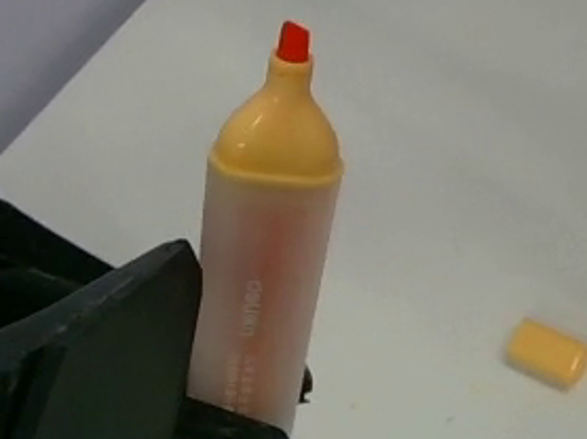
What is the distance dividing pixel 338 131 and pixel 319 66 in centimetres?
6.1

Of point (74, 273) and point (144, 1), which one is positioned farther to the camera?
point (144, 1)

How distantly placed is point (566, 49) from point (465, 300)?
0.585 feet

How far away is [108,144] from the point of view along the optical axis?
0.655 m

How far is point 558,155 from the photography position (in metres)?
0.488

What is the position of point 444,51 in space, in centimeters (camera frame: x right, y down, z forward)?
(10.3, -11.5, 55.7)

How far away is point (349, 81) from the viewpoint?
0.581 m

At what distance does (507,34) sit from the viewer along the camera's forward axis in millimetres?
540

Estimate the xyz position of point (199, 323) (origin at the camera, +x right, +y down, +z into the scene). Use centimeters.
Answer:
(-1.8, 2.0, 17.1)

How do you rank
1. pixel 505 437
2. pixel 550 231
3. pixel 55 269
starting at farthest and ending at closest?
pixel 550 231 > pixel 505 437 > pixel 55 269

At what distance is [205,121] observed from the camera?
62.3 centimetres

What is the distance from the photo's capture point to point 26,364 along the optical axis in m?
0.097

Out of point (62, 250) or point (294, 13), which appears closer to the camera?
point (62, 250)

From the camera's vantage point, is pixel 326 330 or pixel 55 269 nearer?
pixel 55 269

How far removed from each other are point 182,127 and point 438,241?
0.227m

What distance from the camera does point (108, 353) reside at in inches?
4.47

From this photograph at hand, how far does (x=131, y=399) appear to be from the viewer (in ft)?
0.402

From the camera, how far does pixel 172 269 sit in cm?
13.9

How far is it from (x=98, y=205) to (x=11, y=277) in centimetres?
45.6

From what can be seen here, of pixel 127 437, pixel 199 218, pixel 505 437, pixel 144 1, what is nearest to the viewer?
pixel 127 437

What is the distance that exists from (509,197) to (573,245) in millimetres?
51

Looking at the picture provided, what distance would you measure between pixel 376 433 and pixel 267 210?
0.345 m

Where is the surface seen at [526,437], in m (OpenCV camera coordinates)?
(0.121, 0.114, 0.431)
